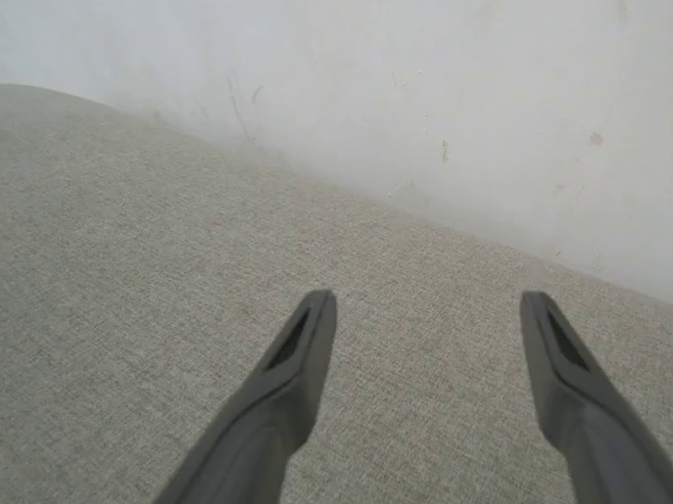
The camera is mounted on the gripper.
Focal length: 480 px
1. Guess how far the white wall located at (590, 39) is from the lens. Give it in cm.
30 centimeters.
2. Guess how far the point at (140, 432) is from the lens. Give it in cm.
20 centimeters.
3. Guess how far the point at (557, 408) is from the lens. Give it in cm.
8 centimeters.
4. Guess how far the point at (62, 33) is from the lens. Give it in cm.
75 centimeters.
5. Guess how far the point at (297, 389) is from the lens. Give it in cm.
9 centimeters.
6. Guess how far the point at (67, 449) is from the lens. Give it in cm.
20 centimeters.
